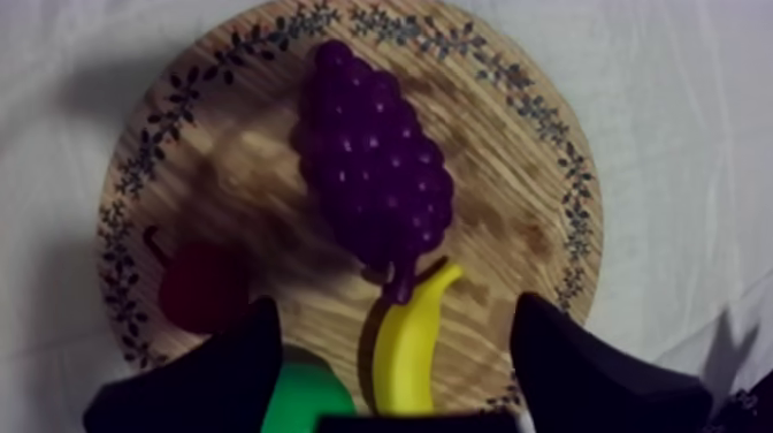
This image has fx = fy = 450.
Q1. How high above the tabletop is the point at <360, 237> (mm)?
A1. ~47mm

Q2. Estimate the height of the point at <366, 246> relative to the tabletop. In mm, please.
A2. ~46mm

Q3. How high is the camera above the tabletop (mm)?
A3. ~255mm

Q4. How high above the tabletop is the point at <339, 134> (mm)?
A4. ~45mm

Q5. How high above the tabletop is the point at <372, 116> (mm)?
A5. ~45mm

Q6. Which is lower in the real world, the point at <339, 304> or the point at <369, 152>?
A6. The point at <339, 304>

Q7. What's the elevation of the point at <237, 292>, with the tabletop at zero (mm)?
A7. ~38mm

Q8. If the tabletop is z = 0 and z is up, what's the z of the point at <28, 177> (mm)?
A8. ~0mm

